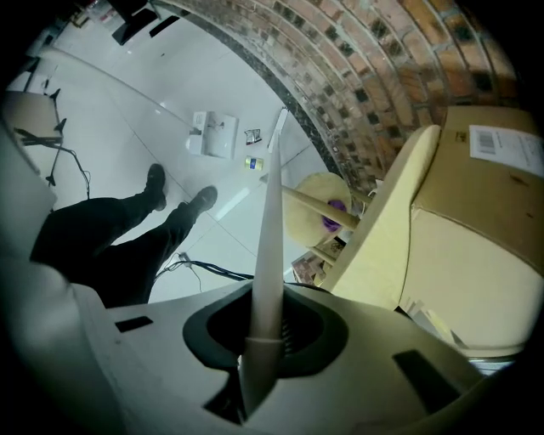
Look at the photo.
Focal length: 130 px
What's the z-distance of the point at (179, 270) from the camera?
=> 0.845 m
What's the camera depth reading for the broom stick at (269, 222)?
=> 0.114 m
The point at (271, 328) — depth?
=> 0.065 m
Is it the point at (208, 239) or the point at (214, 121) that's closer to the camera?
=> the point at (214, 121)
